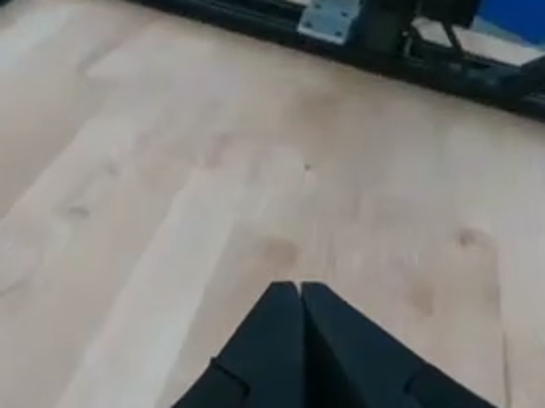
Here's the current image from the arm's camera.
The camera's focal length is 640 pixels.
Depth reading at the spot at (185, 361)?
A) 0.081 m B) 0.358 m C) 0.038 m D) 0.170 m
B) 0.358 m
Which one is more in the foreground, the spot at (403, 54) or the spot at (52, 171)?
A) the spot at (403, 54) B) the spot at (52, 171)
B) the spot at (52, 171)
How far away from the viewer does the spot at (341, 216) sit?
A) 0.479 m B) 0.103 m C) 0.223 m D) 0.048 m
A) 0.479 m
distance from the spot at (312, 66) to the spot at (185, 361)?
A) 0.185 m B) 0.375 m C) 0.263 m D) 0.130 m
B) 0.375 m
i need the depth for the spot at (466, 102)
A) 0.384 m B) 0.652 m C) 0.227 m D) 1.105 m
B) 0.652 m
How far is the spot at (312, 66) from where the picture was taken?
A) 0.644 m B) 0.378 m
A) 0.644 m
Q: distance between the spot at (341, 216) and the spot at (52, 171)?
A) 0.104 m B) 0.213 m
B) 0.213 m
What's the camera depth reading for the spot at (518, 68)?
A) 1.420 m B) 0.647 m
B) 0.647 m
